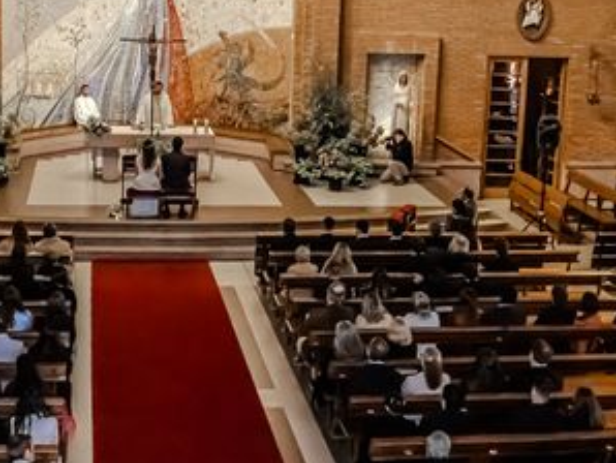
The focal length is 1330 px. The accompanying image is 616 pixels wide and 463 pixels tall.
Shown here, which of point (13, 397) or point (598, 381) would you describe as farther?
point (598, 381)

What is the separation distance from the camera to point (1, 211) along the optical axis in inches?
690

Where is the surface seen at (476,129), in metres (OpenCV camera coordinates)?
(2.88, -1.76, 22.99)

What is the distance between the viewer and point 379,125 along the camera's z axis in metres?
22.9

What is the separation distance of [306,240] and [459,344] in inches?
150

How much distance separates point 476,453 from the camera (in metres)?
9.12

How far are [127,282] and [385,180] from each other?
6.66 m

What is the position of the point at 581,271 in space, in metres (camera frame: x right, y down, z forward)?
(2.94, 0.43, 14.56)

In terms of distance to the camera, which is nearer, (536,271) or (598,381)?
(598,381)

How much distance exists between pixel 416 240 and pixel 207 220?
3.41 metres

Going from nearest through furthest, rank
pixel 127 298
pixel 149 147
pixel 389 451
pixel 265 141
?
pixel 389 451 → pixel 127 298 → pixel 149 147 → pixel 265 141

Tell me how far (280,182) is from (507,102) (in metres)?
5.07

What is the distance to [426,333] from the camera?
37.8 ft

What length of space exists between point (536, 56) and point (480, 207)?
3.36 metres

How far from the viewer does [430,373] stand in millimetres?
9916

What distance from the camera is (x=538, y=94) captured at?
919 inches

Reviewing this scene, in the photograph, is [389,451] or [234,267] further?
[234,267]

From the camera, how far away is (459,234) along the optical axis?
51.0 feet

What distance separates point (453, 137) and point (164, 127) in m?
5.06

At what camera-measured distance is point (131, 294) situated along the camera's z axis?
15.0 m

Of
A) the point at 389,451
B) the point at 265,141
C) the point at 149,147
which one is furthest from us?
the point at 265,141

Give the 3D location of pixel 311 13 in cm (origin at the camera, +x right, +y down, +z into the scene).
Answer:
(5, -361, 2197)

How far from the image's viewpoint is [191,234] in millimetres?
16958
